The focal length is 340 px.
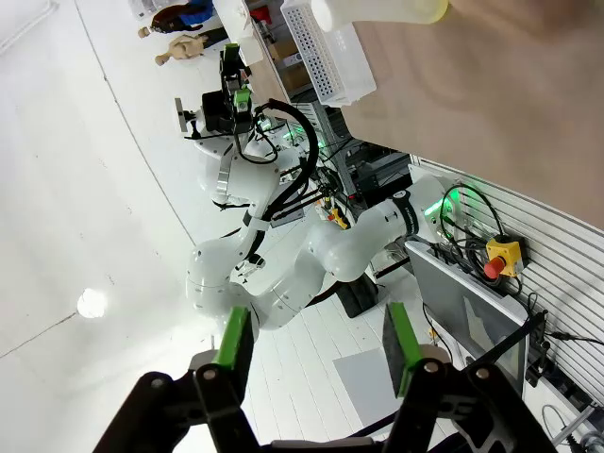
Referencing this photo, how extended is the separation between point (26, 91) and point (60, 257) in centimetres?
234.0

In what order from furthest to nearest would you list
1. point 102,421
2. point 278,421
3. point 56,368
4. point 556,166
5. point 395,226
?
point 56,368, point 102,421, point 278,421, point 395,226, point 556,166

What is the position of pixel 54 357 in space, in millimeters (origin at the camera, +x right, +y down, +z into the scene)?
(-3818, 1954, 3960)

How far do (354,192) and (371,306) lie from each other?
59.32 inches

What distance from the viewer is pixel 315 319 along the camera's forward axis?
10.843 ft

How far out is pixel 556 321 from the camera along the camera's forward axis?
610 mm

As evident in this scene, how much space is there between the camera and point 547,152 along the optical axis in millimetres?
335

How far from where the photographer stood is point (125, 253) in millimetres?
4258

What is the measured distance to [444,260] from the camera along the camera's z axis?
40.19 inches

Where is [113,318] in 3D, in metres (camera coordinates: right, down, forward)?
(-2.902, 1.359, 4.530)

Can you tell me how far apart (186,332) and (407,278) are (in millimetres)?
2636

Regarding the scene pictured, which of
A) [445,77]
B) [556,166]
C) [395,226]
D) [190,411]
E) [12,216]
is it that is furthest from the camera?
[12,216]

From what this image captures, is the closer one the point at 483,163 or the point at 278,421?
the point at 483,163

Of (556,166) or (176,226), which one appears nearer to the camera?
(556,166)

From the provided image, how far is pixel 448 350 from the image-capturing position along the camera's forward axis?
121.5 centimetres

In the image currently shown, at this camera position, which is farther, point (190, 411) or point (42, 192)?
point (42, 192)

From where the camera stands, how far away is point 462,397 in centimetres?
8.7

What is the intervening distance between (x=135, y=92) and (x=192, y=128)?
3783 millimetres

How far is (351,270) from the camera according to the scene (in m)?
0.82

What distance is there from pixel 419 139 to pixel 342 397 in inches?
94.35

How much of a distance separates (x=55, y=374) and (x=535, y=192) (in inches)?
220.16

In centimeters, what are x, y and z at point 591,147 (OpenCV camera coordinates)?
(30.6, -8.7, 26.5)

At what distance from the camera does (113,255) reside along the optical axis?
421.4 cm
